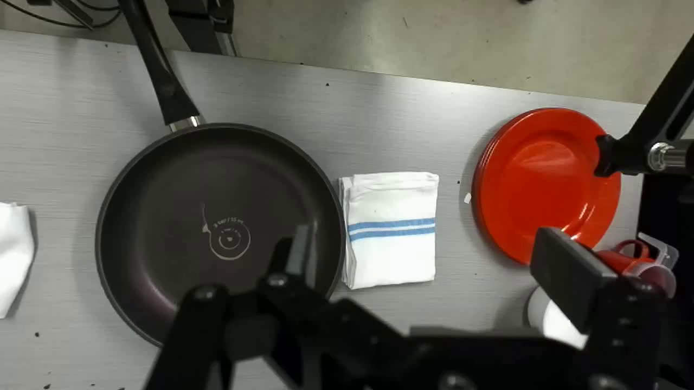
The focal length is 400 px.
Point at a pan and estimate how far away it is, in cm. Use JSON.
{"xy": [215, 193], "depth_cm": 55.2}
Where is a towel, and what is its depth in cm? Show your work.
Position in the image: (389, 199)
Edge pixels: (388, 173), (391, 284)
Span in the image = sqrt((391 - 388)^2 + (284 - 173)^2) = 111 px
Real span: about 16.3 cm
Distance from the camera = focal length * real span / span in the image = 400 * 16.3 / 111 = 58.7 cm
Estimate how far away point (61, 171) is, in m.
0.516
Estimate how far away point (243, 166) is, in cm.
55.3
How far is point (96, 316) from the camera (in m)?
0.539
